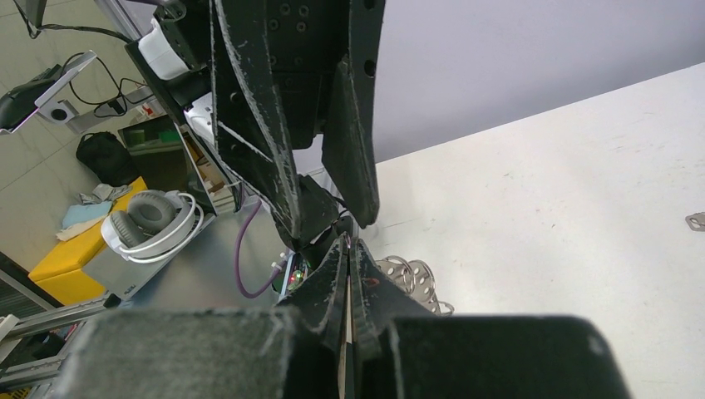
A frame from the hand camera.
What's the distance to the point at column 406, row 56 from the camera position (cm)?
Estimated at 68cm.
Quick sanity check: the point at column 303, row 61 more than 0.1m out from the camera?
yes
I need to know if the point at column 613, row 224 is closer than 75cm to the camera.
yes
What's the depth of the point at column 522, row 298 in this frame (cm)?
Close to 40cm.
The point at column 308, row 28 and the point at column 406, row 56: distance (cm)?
Just about 54cm.
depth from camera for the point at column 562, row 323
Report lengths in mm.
The camera is 33mm from the point at column 562, row 323.
